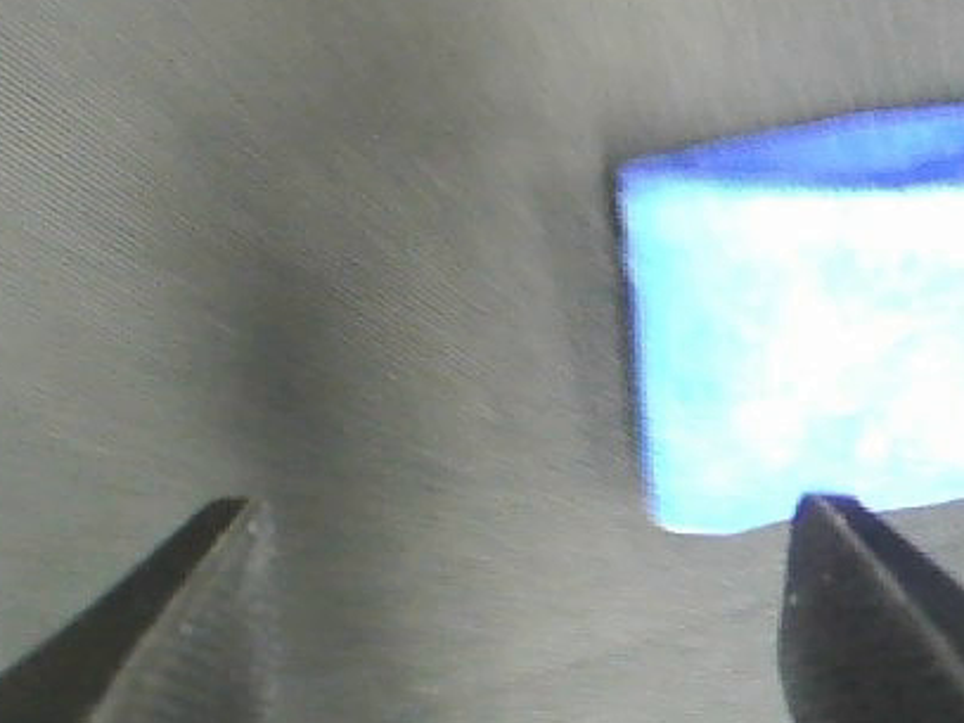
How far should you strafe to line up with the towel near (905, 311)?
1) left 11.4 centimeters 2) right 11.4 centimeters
2
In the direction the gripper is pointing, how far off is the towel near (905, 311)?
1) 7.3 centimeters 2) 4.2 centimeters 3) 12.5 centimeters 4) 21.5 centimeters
4
